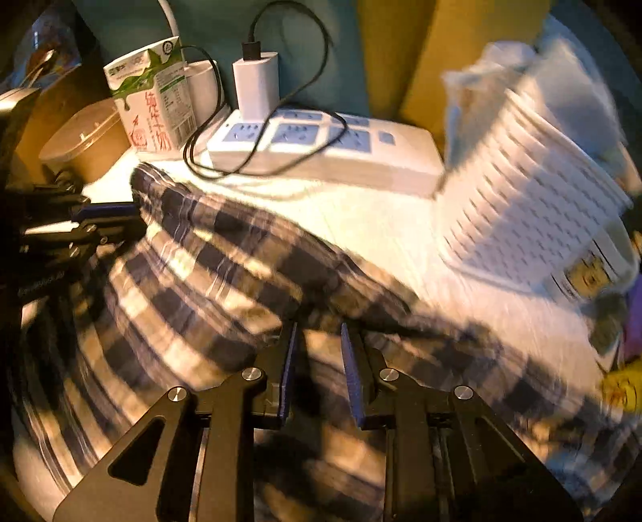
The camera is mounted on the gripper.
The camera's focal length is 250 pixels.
Q: I want the depth gap: how far behind point x=277, y=316 is point x=455, y=279, in centimetres? Number only.
A: 3.5
Q: How far away does point x=368, y=146 sit from the point where this was shot, in centimetres? Number only.
A: 17.1
Q: Find the depth of point x=263, y=117. In centimetres, please. Number only.
A: 17.5
Q: Tell me how far into the scene point x=325, y=160 sits, measured from the camera. In centimetres, please. Number only.
A: 16.5
Q: Report the depth value at point x=276, y=147. In centimetres, please. Number only.
A: 16.3
Q: Please estimate how far point x=455, y=279 lies from point x=284, y=147. In centimetres, please. Number only.
A: 14.9
Q: Range to point x=284, y=147, in centimetres? Number only.
A: 16.4
